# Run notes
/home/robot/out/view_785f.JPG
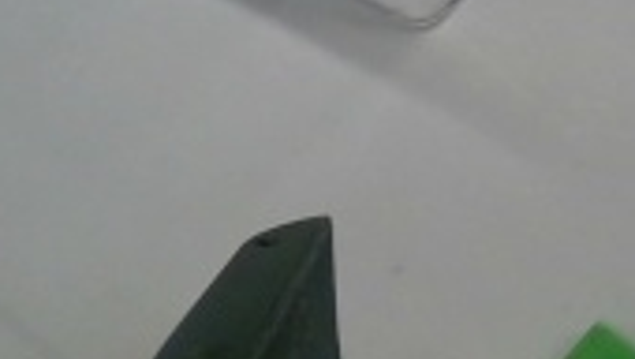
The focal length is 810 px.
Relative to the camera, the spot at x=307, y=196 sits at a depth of 0.21 m.
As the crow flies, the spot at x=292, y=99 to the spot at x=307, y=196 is 0.03 m.
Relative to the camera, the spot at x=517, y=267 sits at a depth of 0.19 m.
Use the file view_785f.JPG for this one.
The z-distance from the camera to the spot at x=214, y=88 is 0.24 m.
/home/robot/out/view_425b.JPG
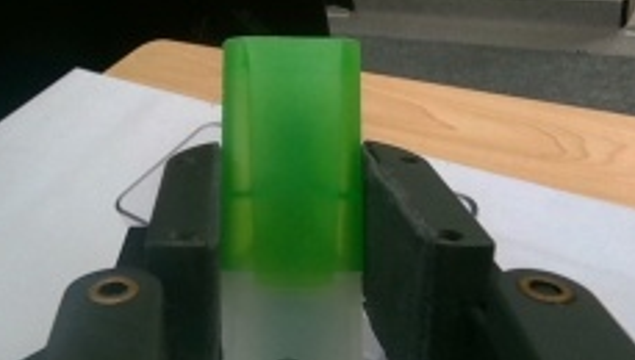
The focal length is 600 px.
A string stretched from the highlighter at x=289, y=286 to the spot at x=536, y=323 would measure 0.04 m.
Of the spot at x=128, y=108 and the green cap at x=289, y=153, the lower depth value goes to the green cap at x=289, y=153.
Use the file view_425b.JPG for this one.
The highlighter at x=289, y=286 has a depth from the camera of 0.09 m.
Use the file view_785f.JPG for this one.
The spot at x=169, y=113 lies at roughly 0.24 m from the camera.
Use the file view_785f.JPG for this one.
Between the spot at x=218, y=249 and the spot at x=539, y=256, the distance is 0.08 m.
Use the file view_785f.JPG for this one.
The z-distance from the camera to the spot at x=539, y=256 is 0.19 m.
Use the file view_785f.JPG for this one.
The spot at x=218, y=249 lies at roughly 0.21 m from the camera.
